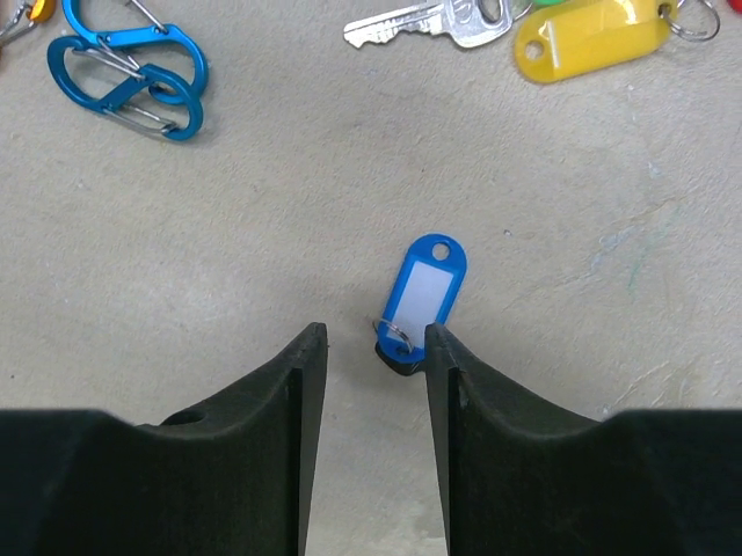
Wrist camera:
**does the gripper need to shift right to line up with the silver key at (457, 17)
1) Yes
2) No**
1)

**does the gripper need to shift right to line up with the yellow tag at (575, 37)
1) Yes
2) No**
1)

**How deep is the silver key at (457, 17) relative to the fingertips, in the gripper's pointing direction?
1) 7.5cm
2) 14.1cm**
1)

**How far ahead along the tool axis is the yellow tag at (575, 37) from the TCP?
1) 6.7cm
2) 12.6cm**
1)

